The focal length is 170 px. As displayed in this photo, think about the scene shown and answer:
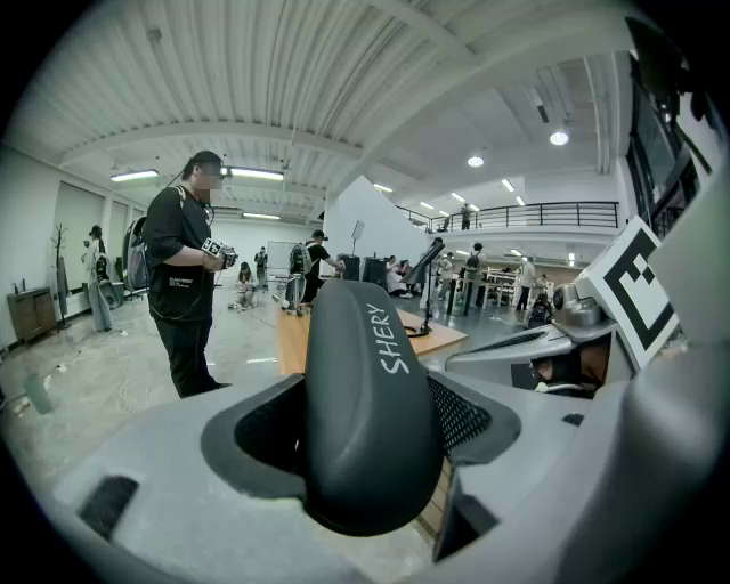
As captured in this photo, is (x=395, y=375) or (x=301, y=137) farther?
(x=301, y=137)

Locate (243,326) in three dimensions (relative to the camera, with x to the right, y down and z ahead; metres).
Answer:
(-2.070, 0.596, 2.542)

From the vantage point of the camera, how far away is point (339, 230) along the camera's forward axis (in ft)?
12.93

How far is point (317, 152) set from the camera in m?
2.42

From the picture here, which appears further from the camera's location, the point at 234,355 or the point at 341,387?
the point at 234,355

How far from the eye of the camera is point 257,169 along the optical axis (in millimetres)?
2257

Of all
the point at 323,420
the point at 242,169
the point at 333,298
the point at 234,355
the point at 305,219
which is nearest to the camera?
the point at 323,420

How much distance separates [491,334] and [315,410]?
3221mm

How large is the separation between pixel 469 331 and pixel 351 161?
11.605 ft

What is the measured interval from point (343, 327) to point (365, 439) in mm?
63

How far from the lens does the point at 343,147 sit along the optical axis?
6.923ft

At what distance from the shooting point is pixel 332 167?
2913 millimetres

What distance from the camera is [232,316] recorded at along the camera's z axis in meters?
2.91

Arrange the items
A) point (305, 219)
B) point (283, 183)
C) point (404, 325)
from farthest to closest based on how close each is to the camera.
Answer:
point (305, 219)
point (283, 183)
point (404, 325)

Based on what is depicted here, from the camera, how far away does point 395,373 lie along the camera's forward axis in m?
0.09

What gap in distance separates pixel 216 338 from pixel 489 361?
3036 mm

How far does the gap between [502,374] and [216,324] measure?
11.840ft

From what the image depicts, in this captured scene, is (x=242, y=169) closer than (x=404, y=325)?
No

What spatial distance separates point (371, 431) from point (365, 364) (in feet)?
0.11

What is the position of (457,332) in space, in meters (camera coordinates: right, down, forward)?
(0.569, 0.252, 0.973)

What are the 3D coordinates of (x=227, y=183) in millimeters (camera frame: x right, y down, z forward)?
(-3018, -2384, 2795)

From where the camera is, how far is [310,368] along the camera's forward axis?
0.10 m

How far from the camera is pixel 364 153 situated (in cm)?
220.4
